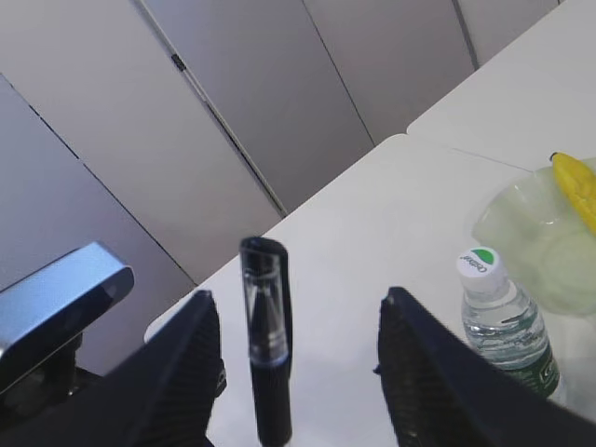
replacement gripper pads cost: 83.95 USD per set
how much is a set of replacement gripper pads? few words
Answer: 83.95 USD per set
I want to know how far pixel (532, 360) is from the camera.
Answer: roughly 36.2 cm
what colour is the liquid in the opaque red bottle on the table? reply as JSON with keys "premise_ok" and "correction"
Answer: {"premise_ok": false, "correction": "the bottle is clear, not opaque red, and what's inside looks colourless"}
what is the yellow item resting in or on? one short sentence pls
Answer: The yellow item is in the dish at the right.
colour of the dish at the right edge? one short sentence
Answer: The dish is pale green.
